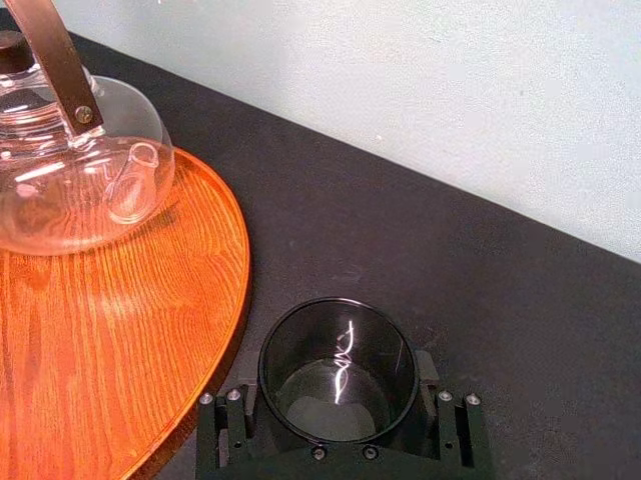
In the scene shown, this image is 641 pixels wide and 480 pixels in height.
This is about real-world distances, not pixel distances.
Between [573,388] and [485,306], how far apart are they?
2.49 inches

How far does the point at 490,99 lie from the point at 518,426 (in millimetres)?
216

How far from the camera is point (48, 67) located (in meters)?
0.193

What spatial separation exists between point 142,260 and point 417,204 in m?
0.209

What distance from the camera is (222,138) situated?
1.246 feet

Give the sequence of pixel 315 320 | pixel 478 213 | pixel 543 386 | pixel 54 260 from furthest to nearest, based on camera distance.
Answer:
pixel 478 213 > pixel 54 260 > pixel 543 386 > pixel 315 320

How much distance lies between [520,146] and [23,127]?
0.323 meters

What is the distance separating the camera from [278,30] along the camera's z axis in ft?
1.167

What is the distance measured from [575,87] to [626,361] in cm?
17.0

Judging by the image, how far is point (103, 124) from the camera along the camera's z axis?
23.7cm

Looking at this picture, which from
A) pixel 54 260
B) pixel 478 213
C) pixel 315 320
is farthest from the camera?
pixel 478 213

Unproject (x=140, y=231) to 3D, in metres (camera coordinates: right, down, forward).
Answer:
(-0.133, -0.011, 0.288)

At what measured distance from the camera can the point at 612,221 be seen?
0.921 feet

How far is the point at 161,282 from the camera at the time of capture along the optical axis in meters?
0.256

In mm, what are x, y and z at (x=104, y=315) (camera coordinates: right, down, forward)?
(-133, 42, 238)

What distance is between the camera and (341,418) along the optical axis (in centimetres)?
18.7

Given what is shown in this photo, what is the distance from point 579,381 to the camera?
0.708ft

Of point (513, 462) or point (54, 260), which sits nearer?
point (513, 462)

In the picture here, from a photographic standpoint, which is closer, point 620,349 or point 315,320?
point 315,320

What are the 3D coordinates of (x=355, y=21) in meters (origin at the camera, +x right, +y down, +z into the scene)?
(0.025, -0.177, 0.309)

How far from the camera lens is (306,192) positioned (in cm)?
32.4

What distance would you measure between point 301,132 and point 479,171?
6.73 inches

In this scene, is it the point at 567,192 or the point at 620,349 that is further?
the point at 567,192
